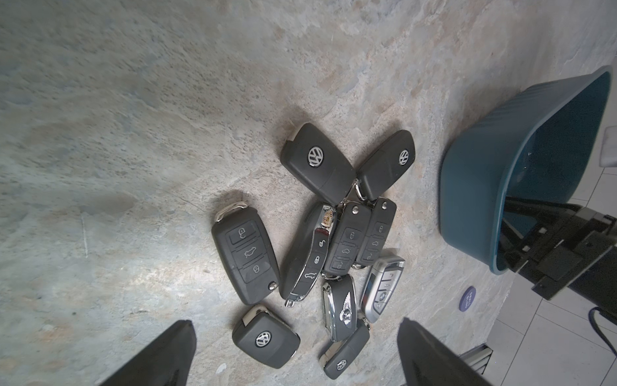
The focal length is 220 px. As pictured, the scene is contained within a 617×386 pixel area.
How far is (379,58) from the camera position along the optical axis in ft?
0.589

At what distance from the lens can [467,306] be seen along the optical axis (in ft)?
1.390

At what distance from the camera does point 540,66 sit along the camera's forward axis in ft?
1.061

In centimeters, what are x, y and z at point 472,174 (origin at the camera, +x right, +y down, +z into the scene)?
(16.1, -1.6, 22.9)

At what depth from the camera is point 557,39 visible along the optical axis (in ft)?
1.073

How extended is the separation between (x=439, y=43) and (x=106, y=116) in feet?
0.841

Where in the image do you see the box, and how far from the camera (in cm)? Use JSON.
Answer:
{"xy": [468, 187], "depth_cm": 23.4}

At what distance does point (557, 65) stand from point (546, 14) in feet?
0.325

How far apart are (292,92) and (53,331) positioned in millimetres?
185

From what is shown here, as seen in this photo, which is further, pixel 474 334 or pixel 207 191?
pixel 474 334

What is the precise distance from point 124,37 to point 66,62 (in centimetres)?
2.5

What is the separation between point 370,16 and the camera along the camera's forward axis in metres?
0.166

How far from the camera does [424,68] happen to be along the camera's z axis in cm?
20.9

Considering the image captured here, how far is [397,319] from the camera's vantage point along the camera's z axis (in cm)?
30.2

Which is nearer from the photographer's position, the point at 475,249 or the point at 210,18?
the point at 210,18

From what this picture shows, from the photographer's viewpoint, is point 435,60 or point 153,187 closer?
point 153,187

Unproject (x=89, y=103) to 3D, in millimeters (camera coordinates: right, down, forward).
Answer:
(-100, -39, 97)

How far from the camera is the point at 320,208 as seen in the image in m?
0.172
